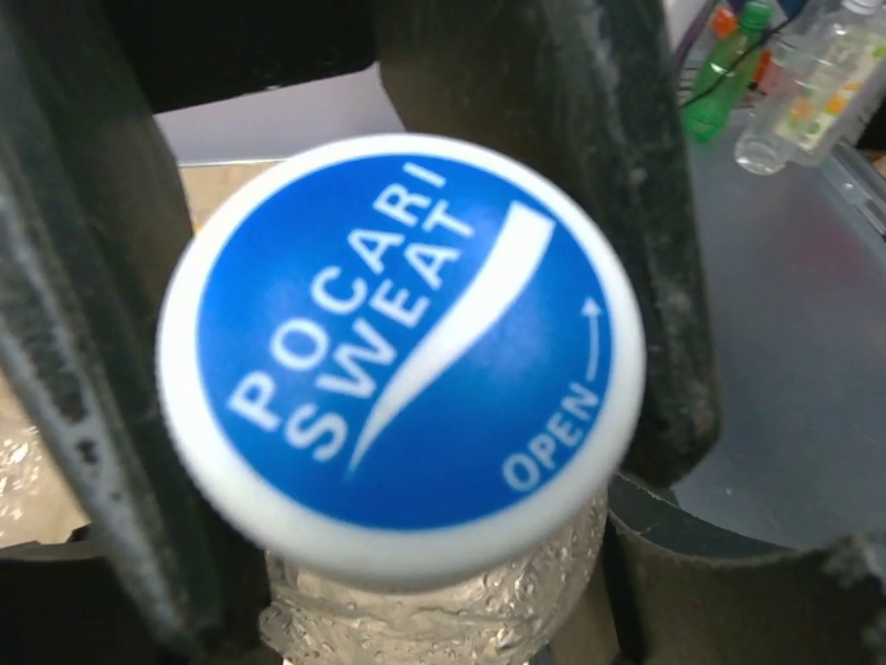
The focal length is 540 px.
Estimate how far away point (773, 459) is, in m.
0.459
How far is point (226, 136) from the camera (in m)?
0.628
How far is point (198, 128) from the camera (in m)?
0.616
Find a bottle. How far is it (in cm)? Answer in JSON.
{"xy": [402, 349], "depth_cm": 3.7}
